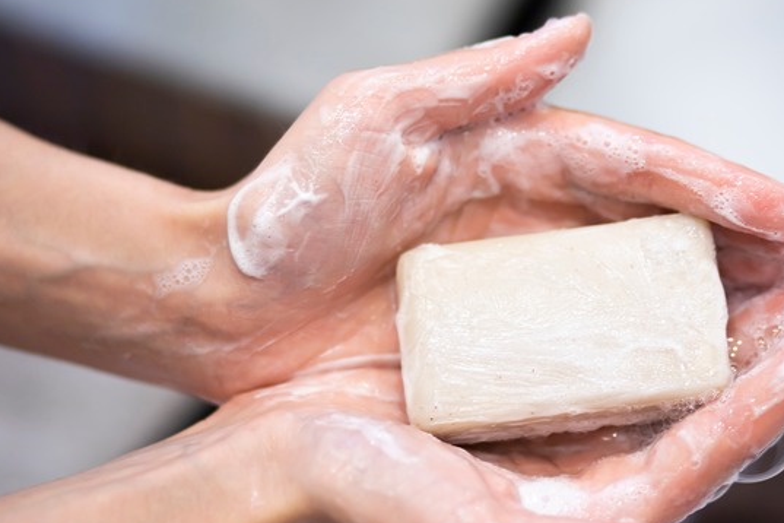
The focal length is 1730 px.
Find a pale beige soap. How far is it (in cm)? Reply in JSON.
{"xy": [561, 329], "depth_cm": 42.9}
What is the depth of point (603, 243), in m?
0.434
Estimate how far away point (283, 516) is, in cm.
39.7
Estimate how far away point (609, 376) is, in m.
0.422
